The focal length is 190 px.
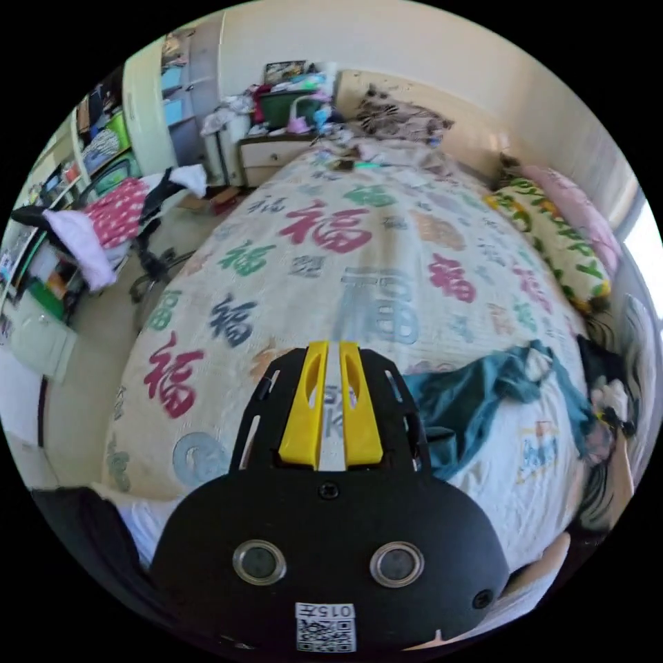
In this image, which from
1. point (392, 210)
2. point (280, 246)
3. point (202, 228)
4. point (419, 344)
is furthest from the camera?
point (202, 228)

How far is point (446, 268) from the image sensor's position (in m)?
0.364

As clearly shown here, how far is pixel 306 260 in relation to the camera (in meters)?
0.334

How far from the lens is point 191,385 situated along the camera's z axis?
0.227m

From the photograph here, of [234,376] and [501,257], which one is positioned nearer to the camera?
[234,376]

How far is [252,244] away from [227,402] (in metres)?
0.308

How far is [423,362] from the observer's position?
0.269 meters

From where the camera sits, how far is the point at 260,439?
64 mm

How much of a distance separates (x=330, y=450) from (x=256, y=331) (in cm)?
18.8

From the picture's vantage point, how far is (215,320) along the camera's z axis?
0.270 metres

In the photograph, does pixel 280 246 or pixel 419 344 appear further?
pixel 280 246

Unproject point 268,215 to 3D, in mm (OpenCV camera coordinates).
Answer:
(-161, -298, 401)

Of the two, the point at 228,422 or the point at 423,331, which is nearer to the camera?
the point at 228,422

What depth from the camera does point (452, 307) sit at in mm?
322

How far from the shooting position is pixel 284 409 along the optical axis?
7.6 centimetres

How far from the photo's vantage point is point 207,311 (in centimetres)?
27.6

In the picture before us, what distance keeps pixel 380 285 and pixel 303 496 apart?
30.5cm

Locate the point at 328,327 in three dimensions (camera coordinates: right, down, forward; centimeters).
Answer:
(-1.0, -1.6, 27.3)

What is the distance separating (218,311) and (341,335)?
200 millimetres

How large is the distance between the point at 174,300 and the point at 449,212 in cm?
79.6

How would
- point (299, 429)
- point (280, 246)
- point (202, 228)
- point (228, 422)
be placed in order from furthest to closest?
1. point (202, 228)
2. point (280, 246)
3. point (228, 422)
4. point (299, 429)

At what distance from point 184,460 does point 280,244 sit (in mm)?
405

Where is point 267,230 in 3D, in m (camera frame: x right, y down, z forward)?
(-0.150, -0.240, 0.377)
